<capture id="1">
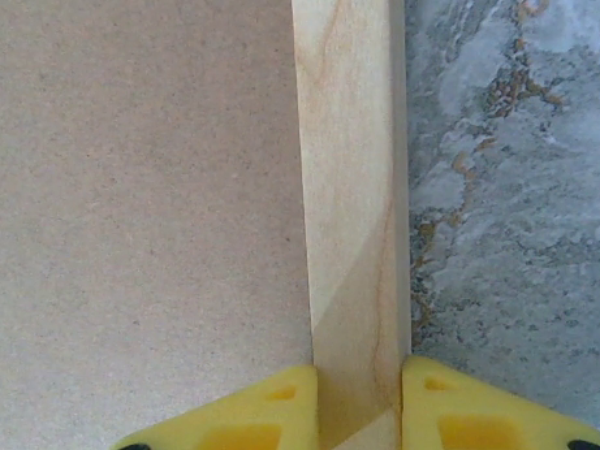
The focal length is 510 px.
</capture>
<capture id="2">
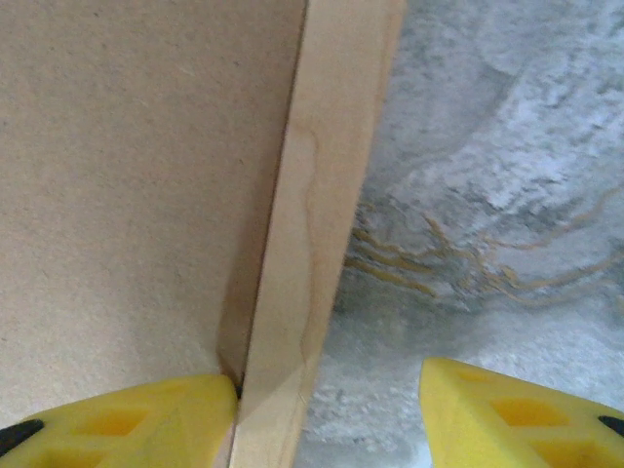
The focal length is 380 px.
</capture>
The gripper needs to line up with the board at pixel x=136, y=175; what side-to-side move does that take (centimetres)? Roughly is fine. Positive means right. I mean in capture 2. -4
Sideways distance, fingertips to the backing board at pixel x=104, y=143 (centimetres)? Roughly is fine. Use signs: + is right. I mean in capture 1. -5
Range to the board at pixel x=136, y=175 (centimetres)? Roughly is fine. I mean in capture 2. 8
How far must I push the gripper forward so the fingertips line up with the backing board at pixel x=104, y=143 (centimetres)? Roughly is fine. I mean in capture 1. 3
